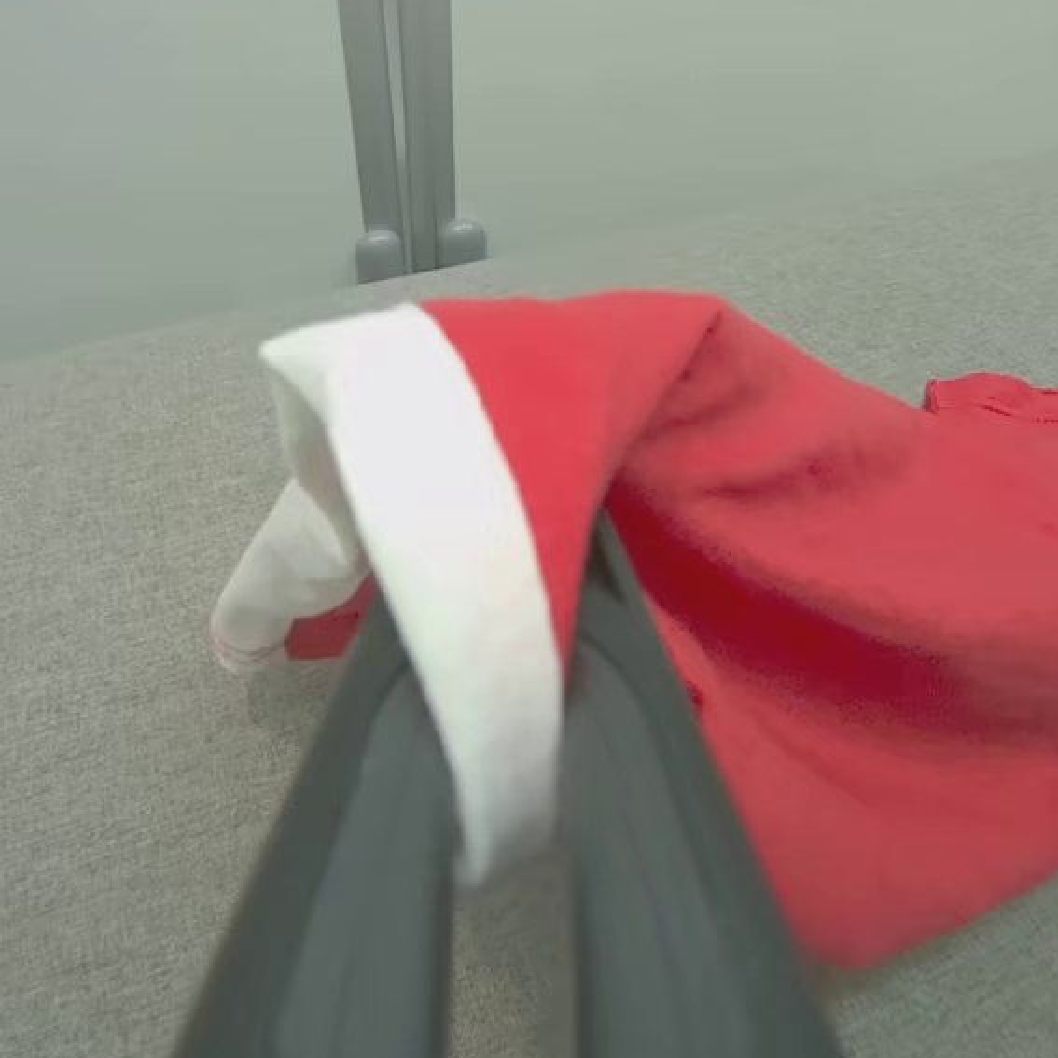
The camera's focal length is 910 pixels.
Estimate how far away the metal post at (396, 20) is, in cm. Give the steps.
Physical size ≈ 7.8 cm
Edges: (340, 26), (449, 16)
Apparent size = √((449 - 340)² + (26 - 16)²) = 109 px
Depth = focal length · physical size / apparent size = 910 · 7.8 / 109 = 65.1 cm
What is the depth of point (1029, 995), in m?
0.20
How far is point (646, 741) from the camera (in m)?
0.07
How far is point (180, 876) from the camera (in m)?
0.22
